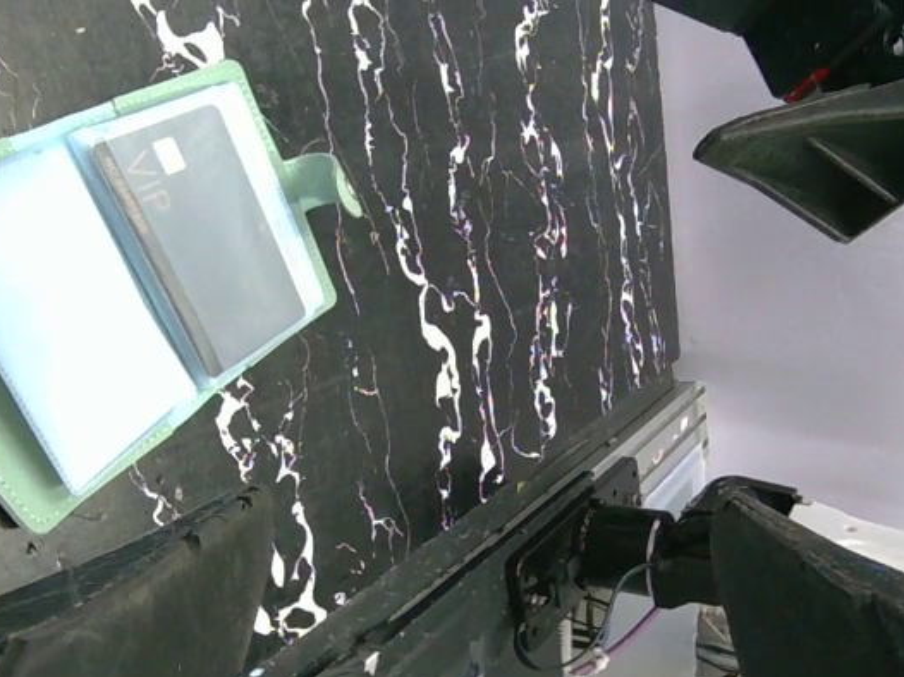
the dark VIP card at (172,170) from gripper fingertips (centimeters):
18.4
